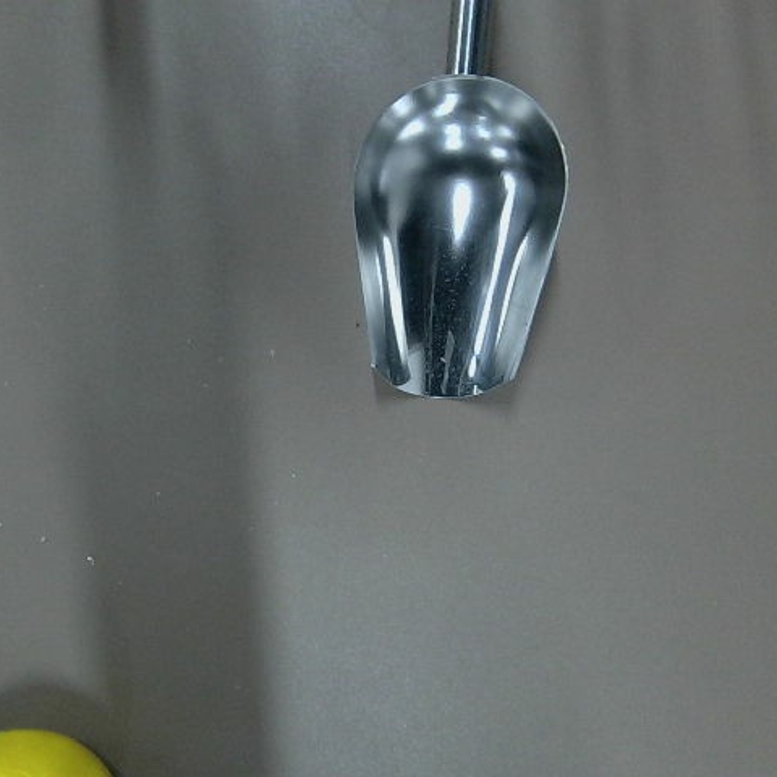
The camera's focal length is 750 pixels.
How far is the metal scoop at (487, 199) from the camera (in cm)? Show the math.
Actual size ≈ 9.4 cm
Endpoints: (355, 199), (565, 199)
Apparent size = 565 - 355 = 210 px
Depth = focal length · actual size / apparent size = 750 · 9.4 / 210 = 33.6 cm
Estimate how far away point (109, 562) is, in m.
0.384
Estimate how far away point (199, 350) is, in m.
0.382
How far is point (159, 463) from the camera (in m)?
0.383
